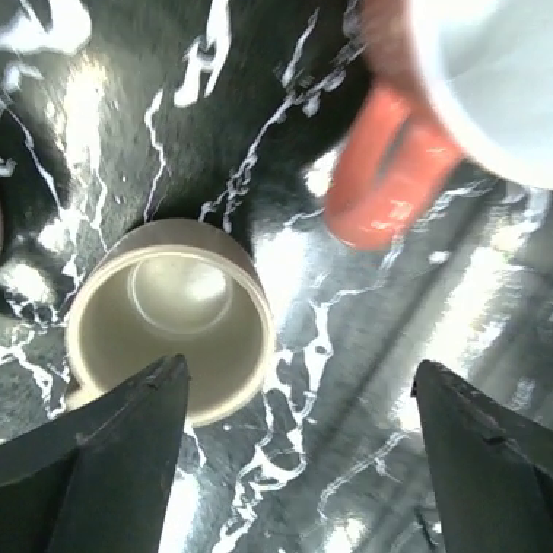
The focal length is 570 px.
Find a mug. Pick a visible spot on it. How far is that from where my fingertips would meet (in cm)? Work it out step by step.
Where the fingertips would meet: pixel (304, 366), depth ≈ 14.9 cm
Mug: pixel (174, 288), depth ≈ 23.3 cm
Forward = object depth - fingertip depth = 23.3 - 14.9 = 8.4 cm
Right of the fingertips ≈ -5.4 cm
Down from the fingertips ≈ -2.1 cm
Distance = sqrt(forward^2 + right^2 + down^2) = sqrt(8.4^2 + (-5.4)^2 + (-2.1)^2) = 10.2 cm
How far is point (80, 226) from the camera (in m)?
0.22
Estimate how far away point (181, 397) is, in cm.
14.1
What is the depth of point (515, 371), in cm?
27.5
